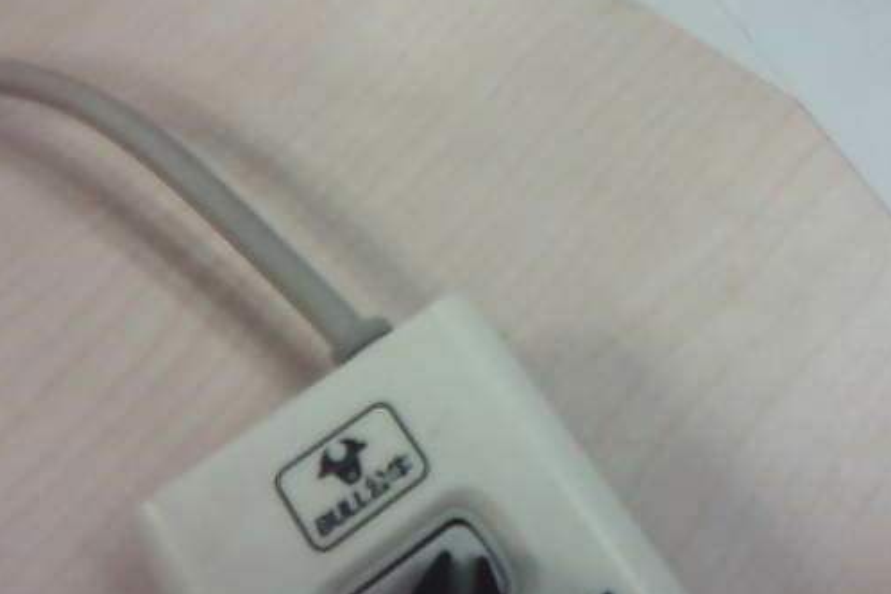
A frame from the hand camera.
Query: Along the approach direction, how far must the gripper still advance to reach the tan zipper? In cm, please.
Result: not in frame
